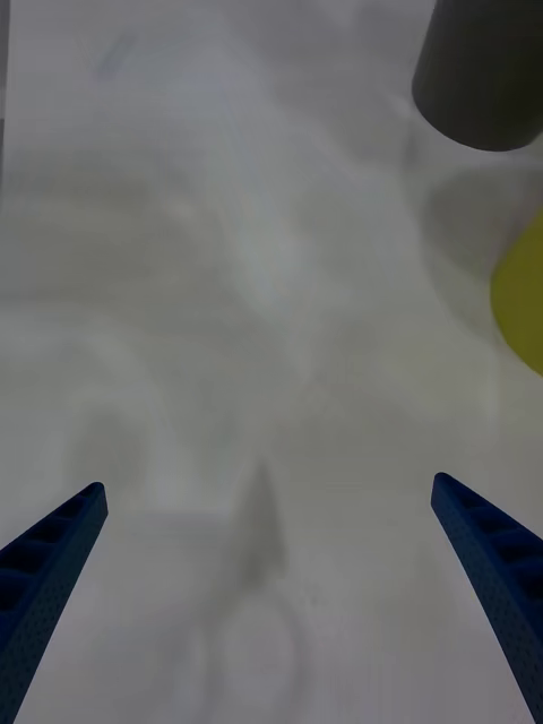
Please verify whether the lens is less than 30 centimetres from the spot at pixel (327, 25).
no
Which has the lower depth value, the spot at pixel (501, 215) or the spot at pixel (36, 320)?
the spot at pixel (36, 320)
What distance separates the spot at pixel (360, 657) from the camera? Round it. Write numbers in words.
twenty-nine centimetres
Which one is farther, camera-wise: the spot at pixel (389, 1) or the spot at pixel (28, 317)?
the spot at pixel (389, 1)
